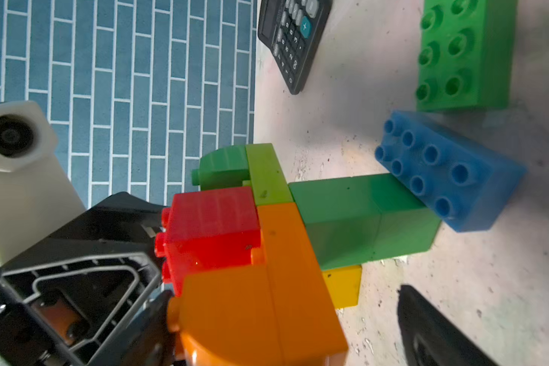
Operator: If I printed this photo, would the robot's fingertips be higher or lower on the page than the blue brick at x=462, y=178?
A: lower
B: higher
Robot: A
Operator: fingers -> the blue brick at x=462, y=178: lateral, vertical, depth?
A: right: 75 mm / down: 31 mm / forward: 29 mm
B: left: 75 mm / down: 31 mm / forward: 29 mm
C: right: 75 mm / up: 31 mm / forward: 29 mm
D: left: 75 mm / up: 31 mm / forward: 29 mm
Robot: C
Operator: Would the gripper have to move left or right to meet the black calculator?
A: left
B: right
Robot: B
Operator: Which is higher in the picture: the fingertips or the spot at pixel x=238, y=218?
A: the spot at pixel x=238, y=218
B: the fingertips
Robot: A
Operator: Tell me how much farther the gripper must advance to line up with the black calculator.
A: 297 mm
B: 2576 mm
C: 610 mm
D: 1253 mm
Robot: A
